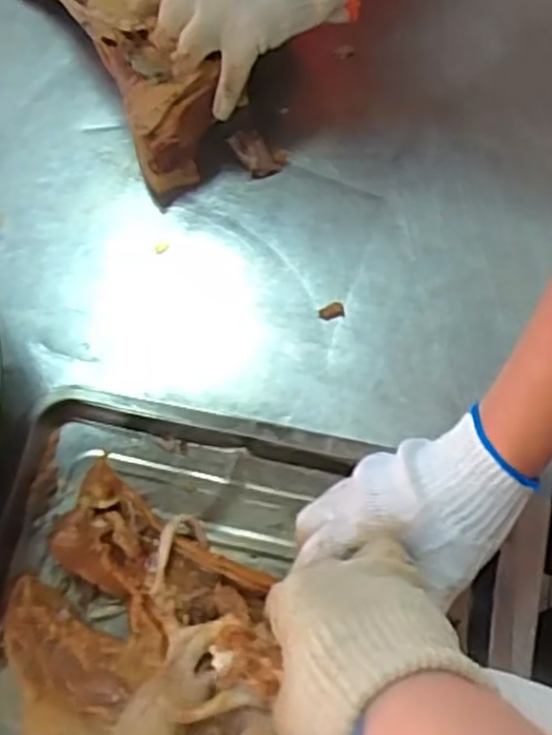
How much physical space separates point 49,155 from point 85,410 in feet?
0.769

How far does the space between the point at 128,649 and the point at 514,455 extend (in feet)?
0.856

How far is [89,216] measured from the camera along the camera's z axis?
1.997 ft

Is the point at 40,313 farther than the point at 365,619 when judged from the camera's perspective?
Yes

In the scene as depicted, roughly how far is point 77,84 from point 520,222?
0.399 m

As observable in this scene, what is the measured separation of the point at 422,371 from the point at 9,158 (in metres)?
0.387

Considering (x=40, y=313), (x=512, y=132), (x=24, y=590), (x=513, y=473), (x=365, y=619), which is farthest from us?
(x=512, y=132)

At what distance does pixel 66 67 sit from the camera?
0.653 metres

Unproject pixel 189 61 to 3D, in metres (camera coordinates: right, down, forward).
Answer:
(-0.065, -0.231, 0.551)

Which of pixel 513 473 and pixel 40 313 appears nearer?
pixel 513 473

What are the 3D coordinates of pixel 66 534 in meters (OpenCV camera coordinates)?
(-0.135, 0.107, 0.497)

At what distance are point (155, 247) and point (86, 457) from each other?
0.175m

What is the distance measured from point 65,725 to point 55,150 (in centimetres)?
43.3

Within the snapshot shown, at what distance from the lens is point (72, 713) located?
473 millimetres

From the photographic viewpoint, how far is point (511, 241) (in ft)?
2.004

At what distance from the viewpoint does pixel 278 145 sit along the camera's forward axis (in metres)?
0.627

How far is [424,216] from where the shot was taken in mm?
613

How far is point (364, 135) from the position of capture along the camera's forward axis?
638mm

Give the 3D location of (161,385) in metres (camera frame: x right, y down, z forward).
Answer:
(-0.086, 0.013, 0.568)

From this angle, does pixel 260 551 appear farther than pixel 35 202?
No

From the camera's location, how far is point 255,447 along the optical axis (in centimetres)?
54.0

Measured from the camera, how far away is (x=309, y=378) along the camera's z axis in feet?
1.869

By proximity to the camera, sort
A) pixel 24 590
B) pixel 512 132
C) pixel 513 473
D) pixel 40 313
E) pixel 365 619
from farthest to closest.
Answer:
pixel 512 132 > pixel 40 313 > pixel 24 590 > pixel 513 473 > pixel 365 619
